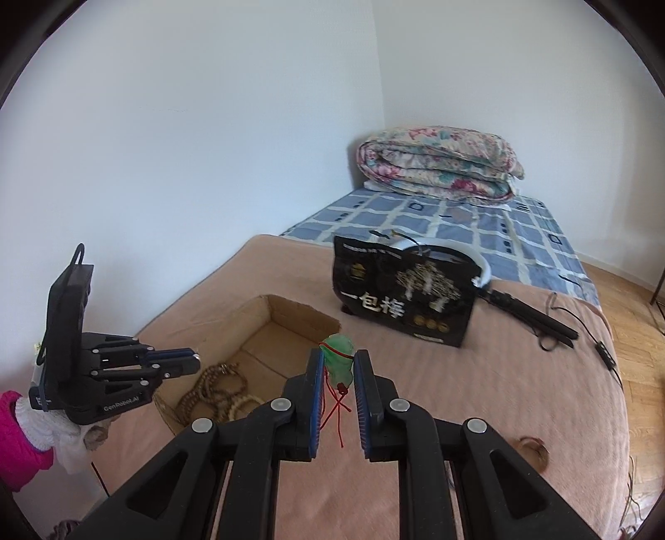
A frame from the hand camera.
[INFO] depth at point (134,239): 42 cm
[INFO] point (503,140) z-depth: 75 cm
[INFO] point (326,111) distance from viewpoint: 85 cm
[INFO] point (516,319) distance from viewpoint: 40 cm
[INFO] depth at point (494,308): 43 cm
[INFO] viewer distance to point (386,264): 38 cm
[INFO] estimated depth of point (485,332): 39 cm
